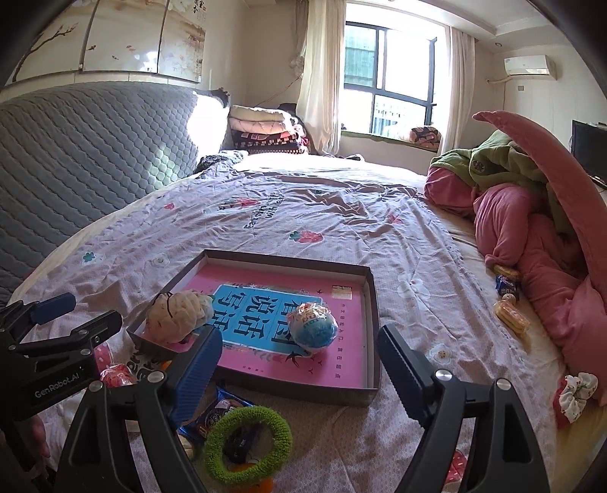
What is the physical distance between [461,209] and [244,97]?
2605 mm

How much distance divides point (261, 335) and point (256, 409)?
12.1 cm

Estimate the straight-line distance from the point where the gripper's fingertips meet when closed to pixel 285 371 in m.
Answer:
0.132

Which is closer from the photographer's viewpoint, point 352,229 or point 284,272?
point 284,272

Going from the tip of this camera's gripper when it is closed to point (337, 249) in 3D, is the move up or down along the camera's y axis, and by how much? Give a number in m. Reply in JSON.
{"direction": "up", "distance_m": 0.071}

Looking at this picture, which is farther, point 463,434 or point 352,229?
point 352,229

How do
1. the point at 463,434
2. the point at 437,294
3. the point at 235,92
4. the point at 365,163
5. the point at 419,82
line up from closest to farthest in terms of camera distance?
the point at 463,434
the point at 437,294
the point at 365,163
the point at 235,92
the point at 419,82

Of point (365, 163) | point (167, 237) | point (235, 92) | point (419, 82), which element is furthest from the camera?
point (419, 82)

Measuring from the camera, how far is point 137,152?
0.735 m

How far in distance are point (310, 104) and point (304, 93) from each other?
16.3 centimetres

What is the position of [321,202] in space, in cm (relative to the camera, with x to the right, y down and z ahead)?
(6.3, -19.5, 70.4)

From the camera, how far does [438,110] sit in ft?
7.434

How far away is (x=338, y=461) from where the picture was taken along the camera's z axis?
0.152 metres

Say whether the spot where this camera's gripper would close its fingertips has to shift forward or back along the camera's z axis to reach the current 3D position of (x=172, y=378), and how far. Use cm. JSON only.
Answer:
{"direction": "back", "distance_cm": 6.0}

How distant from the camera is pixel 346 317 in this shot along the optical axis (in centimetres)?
30.7

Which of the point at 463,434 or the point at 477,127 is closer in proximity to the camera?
the point at 463,434

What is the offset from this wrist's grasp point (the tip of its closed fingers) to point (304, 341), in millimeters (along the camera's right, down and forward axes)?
(2, 43, 104)

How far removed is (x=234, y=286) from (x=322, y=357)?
188 millimetres

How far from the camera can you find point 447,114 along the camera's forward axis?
1.963 metres

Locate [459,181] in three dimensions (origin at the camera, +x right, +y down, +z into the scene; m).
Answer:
(0.622, -0.333, 0.720)

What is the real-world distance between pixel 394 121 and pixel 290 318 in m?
3.632

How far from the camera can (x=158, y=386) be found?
0.063 m

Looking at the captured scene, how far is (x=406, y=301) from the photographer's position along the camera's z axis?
341mm

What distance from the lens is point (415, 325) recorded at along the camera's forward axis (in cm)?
29.1

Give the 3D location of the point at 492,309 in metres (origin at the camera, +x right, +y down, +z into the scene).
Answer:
(0.352, 0.081, 0.315)

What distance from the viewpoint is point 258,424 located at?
0.171 m

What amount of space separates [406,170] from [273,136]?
1076 mm
